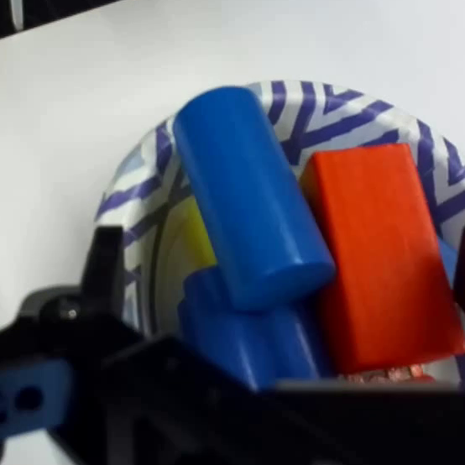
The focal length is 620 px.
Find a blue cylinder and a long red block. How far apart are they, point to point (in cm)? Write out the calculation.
Blue cylinder: at (270, 248), depth ≈ 16.3 cm
Long red block: at (389, 315), depth ≈ 16.1 cm
Difference across the image ≈ 3.5 cm
Depth difference = 16.3 − 16.1 = 0.2 cm
Straight-line distance = √(difference across the image² + depth difference²) = √(3.5² + 0.2²) = 3.5 cm
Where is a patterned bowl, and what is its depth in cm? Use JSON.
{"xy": [326, 117], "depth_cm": 22.4}
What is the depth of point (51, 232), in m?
0.216
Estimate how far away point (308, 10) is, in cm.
28.7
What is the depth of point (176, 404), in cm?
8.4
